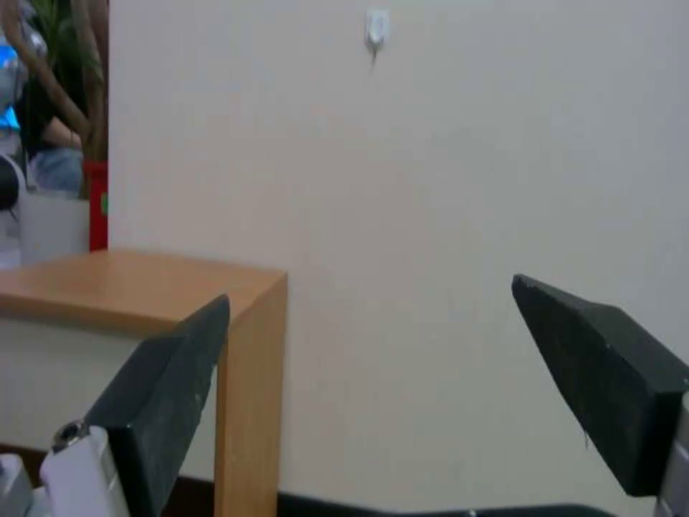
1. How long would a straight line from the table @ (143, 282) to point (625, 243) be? In cm, please. Number only.
93.8
2. For this image, determine the depth of the table @ (143, 282). In cm, please. Number only.
57.8
3. In this picture, how far from the camera is point (240, 170)? In cm, please. Number only.
77.0
4. camera to point (95, 202) longer than camera to point (625, 243)? (Y/N)
Y
5. depth of point (491, 43)
In cm, please. Number only.
69.3
6. What depth does the camera see point (562, 248) at? In cm, please. Number only.
74.1
